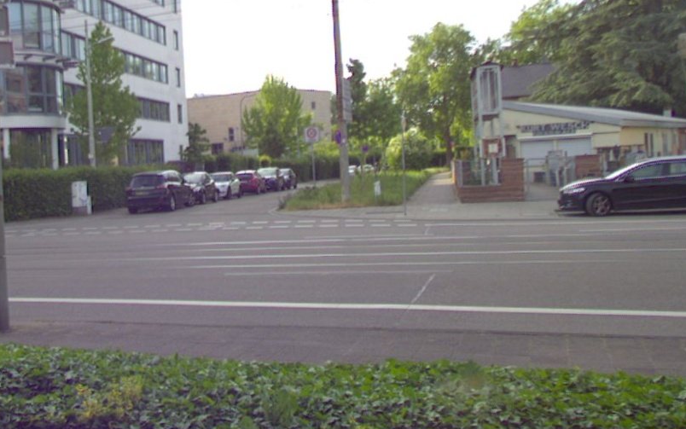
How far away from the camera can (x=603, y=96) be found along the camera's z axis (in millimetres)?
84821

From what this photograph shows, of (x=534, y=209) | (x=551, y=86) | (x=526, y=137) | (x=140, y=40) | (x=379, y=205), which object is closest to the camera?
(x=534, y=209)

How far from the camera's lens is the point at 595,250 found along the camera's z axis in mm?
15563

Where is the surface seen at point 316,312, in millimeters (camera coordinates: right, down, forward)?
(-357, 1149, 10530)

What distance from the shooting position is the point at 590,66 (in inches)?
3165

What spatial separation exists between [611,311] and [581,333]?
1811 mm

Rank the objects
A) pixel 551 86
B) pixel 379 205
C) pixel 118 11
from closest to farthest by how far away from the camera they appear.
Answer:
1. pixel 379 205
2. pixel 118 11
3. pixel 551 86

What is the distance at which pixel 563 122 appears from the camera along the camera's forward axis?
44.7 m

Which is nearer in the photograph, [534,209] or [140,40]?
[534,209]

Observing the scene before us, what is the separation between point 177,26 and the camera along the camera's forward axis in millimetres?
72170

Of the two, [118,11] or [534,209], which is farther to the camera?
[118,11]

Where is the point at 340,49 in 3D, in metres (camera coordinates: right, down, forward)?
(-0.18, -5.77, 30.97)

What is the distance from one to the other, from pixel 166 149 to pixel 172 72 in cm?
697

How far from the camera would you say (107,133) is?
34.8 metres

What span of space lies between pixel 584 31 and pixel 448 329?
75423mm

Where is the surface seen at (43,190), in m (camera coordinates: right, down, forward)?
(-11.46, -0.85, 31.33)

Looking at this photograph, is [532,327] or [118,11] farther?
[118,11]

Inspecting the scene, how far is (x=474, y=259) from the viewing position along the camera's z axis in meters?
14.8

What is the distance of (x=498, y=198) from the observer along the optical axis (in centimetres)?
3000

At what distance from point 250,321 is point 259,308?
799 millimetres

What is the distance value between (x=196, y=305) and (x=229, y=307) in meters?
0.57

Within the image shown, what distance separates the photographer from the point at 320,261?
15353mm

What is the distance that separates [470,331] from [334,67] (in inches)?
913
